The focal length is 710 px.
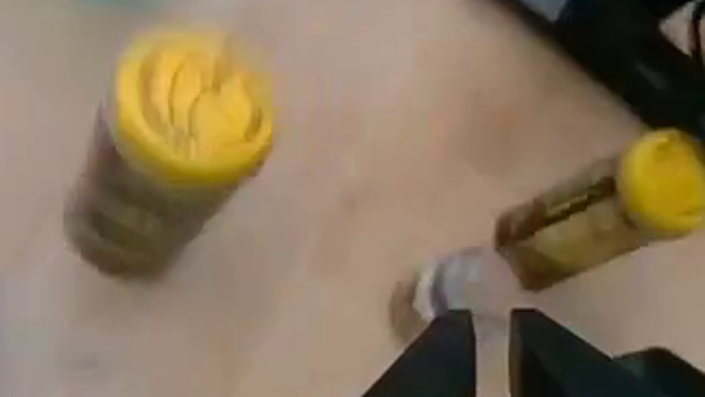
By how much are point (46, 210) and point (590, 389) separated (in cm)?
26.0

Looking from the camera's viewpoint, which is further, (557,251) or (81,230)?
(557,251)

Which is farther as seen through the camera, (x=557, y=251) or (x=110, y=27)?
(x=557, y=251)

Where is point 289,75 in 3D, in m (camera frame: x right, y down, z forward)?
(-0.031, -0.062, 0.364)

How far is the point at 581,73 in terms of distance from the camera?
0.468 metres

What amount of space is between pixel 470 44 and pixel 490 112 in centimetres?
4.5

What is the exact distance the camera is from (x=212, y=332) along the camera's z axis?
299mm

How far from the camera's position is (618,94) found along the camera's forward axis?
1.562 feet

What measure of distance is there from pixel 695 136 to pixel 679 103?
0.028 meters

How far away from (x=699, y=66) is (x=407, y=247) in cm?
29.7

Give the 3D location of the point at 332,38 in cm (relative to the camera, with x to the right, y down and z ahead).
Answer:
(-0.9, -8.6, 38.5)

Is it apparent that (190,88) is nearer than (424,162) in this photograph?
Yes

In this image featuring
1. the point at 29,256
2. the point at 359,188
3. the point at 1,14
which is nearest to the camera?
the point at 29,256

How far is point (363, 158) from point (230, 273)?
0.095 meters

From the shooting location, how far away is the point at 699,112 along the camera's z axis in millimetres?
481

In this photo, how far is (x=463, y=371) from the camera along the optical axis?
0.268ft

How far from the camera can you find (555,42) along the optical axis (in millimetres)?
467

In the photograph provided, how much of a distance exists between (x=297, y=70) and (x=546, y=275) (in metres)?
0.171

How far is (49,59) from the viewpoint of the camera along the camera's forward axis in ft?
1.027

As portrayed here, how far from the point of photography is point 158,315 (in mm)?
292

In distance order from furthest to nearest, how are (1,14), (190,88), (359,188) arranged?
(359,188)
(1,14)
(190,88)

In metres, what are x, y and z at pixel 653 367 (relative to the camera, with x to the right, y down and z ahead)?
(0.147, 0.082, 0.329)

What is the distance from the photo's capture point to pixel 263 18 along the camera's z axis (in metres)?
0.370
